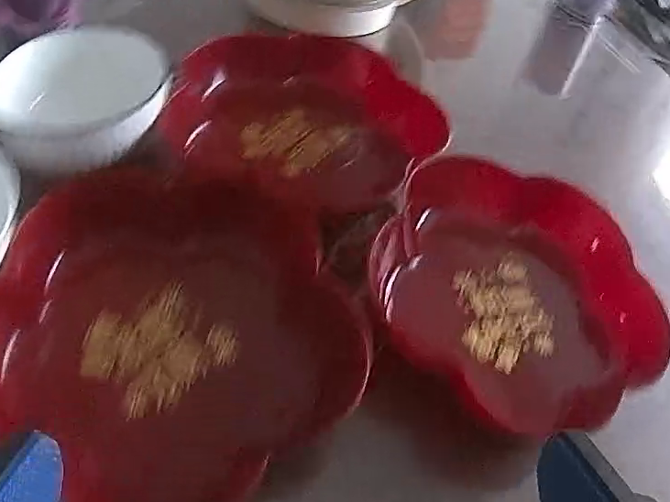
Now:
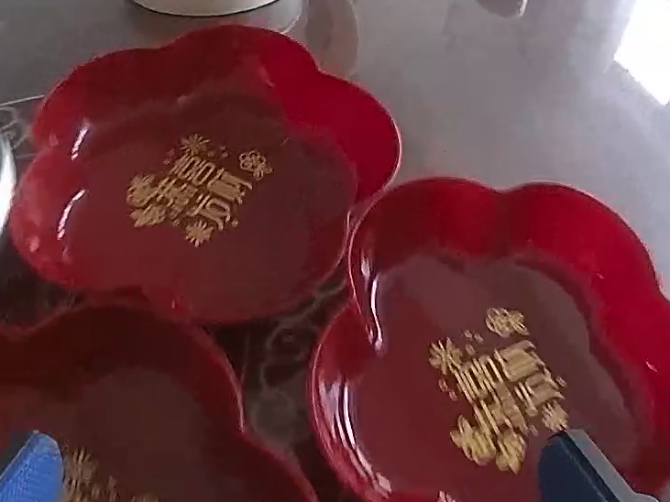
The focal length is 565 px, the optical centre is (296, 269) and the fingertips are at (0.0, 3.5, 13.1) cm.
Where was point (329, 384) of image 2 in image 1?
[380, 267]
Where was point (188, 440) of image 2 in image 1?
[267, 288]
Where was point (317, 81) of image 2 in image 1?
[395, 86]
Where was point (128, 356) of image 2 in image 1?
[233, 223]
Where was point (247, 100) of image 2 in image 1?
[338, 93]
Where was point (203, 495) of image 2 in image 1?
[270, 330]
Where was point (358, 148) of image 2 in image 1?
[418, 137]
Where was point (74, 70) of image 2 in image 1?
[215, 39]
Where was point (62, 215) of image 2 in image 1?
[191, 133]
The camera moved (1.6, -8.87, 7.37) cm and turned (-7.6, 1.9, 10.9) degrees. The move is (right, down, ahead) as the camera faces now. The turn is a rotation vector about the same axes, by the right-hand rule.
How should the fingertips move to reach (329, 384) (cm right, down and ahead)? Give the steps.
Same point in image 1: (380, 267)
Lens distortion: small
Corrected for the turn = (380, 267) rotated by (7.6, -1.9, -10.9) degrees = (353, 178)
Shift in y = 178 − 384 = -206 px
Pixels from centre = 178 − 269 = -91 px
Depth = (focal length × move down − pixels from centre × move ahead) / shift = (565 × (-8.87) − (-91) × 7.37) / (-206) = (-5011.55 − (-670.67)) / (-206) = -4340.88 / (-206) = 21.1 cm
Right of the camera = (x − centre x) × depth / focal length = (329 − 296) × 21.1 / 565 = 1.2 cm
Down from the camera = (y − centre y) × depth / focal length = (384 − 269) × 21.1 / 565 = 4.3 cm
From the fingertips = (right, down, depth) − fingertips = (1.2, 4.3, 21.1) − (0.0, 3.5, 13.1) = (1.2, 0.8, 8.0) cm
Between the fingers? no
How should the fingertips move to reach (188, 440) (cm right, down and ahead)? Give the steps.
Same point in image 1: (267, 288)
Lens distortion: small
Corrected for the turn = (267, 288) rotated by (7.6, -1.9, -10.9) degrees = (245, 220)
Shift in y = 220 − 440 = -220 px
Pixels from centre = 220 − 269 = -49 px
Depth = (focal length × move down − pixels from centre × move ahead) / shift = (565 × (-8.87) − (-49) × 7.37) / (-220) = (-5011.55 − (-361.13)) / (-220) = -4650.42 / (-220) = 21.1 cm
Right of the camera ≈ -4.2 cm
Down from the camera ≈ 6.7 cm
From the fingertips = (right, down, depth) − fingertips = (-4.2, 6.7, 21.1) − (0.0, 3.5, 13.1) = (-4.2, 3.2, 8.0) cm
Between the fingers? no
